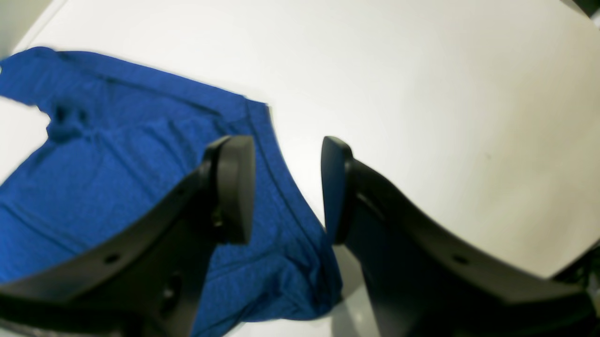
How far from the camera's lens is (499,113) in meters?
0.167

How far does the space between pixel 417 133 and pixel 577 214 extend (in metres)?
0.097

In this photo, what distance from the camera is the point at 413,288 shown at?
6.2 cm

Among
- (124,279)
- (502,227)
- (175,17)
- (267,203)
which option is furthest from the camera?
(175,17)

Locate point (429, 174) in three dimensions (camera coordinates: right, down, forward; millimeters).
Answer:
(88, 4, 174)

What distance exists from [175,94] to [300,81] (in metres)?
0.150

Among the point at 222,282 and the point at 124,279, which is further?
the point at 222,282

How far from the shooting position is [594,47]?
0.510 feet

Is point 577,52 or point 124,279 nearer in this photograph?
point 124,279

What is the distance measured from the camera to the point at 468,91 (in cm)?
17.7

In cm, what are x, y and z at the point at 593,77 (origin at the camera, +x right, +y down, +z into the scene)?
(17.9, -5.5, 15.3)

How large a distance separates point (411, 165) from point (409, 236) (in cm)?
13.0

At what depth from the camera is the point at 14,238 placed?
31.4cm

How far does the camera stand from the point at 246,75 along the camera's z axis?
25.3 cm

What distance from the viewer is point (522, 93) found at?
0.541 feet

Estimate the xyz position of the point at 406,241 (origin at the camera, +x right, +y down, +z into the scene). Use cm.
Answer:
(2.6, 1.8, 6.2)

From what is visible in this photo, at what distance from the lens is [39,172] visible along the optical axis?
0.336 m

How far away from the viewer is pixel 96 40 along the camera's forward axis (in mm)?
380

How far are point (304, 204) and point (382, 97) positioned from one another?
10.2 centimetres

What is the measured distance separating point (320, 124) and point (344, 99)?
2.8 cm

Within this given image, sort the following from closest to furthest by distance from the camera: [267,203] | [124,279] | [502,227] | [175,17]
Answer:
[124,279], [502,227], [267,203], [175,17]

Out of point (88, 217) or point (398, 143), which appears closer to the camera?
point (398, 143)

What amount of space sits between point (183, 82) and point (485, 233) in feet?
1.003
